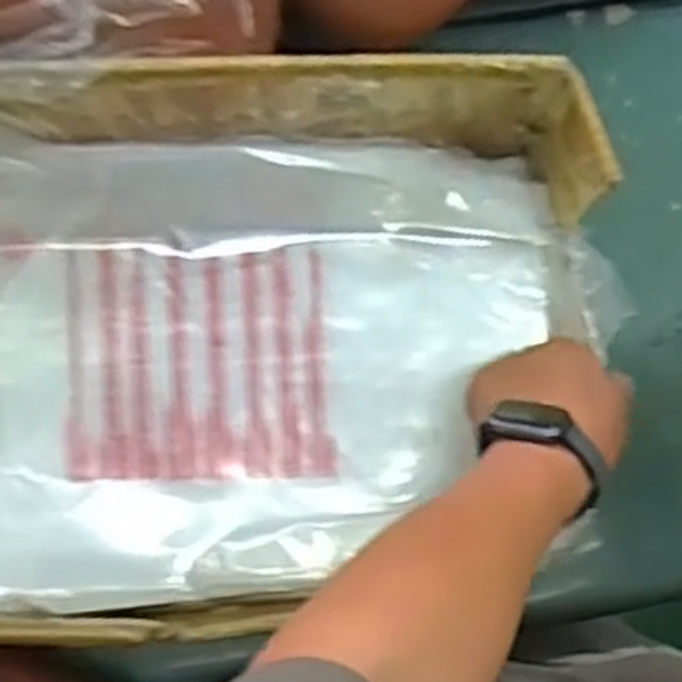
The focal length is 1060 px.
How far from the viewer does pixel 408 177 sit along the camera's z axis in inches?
27.54

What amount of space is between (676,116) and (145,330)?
0.426 m

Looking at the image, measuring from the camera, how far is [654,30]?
83.7cm

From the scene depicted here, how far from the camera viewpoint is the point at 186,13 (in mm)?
611

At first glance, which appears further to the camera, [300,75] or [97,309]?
[97,309]

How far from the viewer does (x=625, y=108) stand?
0.823 meters

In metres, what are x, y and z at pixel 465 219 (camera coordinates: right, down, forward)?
(0.082, -0.076, 0.700)

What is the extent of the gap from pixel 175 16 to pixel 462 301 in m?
0.257

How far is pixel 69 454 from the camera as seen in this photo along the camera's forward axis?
719mm

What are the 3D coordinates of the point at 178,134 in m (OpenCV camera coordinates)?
(-0.094, -0.118, 0.679)

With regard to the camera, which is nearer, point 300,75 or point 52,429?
point 300,75

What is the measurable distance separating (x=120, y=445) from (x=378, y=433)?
17.2cm

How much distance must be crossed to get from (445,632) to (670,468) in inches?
17.35

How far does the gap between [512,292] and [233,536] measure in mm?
255

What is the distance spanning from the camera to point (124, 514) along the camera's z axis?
713 millimetres

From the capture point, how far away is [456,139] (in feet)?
2.307

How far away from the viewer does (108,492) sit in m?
0.715

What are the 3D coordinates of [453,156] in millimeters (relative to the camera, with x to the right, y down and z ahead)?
(73, -114, 701)

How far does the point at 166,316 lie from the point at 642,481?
37.2 centimetres

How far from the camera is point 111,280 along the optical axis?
0.741 meters
